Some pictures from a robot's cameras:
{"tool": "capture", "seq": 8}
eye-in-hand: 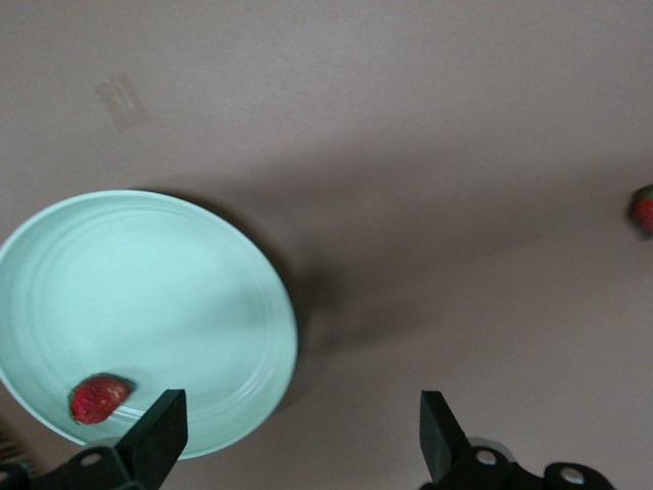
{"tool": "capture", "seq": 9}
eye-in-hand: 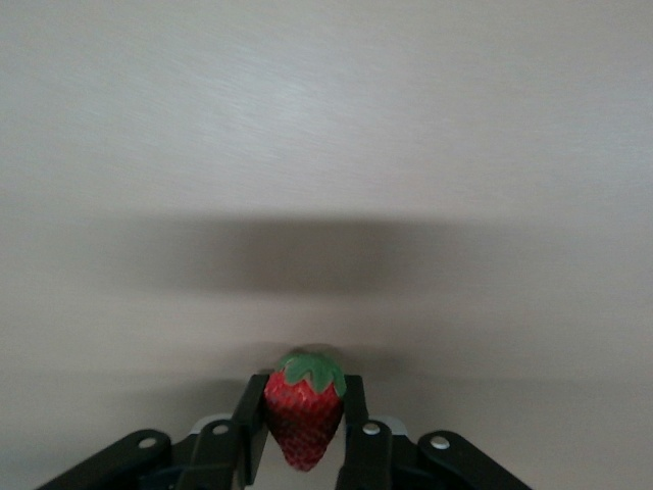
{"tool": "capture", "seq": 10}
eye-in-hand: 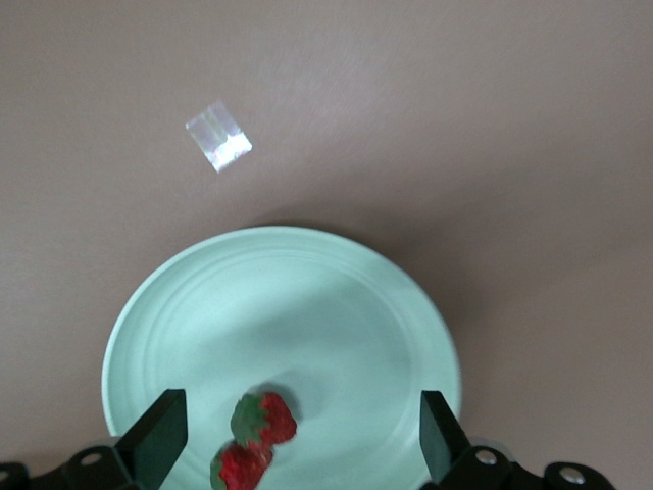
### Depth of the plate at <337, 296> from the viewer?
229 mm

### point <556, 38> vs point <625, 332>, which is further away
Point <625, 332>

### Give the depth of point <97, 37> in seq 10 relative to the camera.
204 mm

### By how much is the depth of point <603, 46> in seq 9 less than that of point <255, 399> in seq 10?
88 mm

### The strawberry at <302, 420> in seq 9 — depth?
135 mm

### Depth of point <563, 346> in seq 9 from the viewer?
165 mm

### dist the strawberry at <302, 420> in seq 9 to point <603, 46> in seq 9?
173 mm

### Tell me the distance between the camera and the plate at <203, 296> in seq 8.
273 mm

